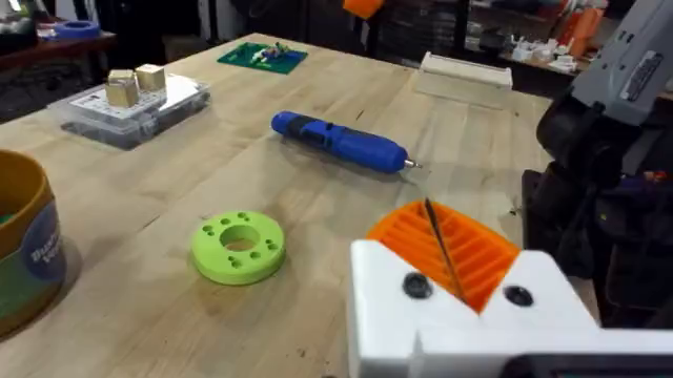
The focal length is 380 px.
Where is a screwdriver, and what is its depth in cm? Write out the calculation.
Position in the image: (339, 141)
Opposite edges: (273, 118), (418, 167)
Size in the image = √((418 - 273)² + (167 - 118)²) = 153 px
Actual size ≈ 22.6 cm
Distance from the camera = focal length × actual size / size in the image = 380 × 22.6 / 153 = 56.1 cm
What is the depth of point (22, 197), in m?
0.337
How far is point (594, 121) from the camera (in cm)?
36.4
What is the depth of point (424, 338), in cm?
8.7
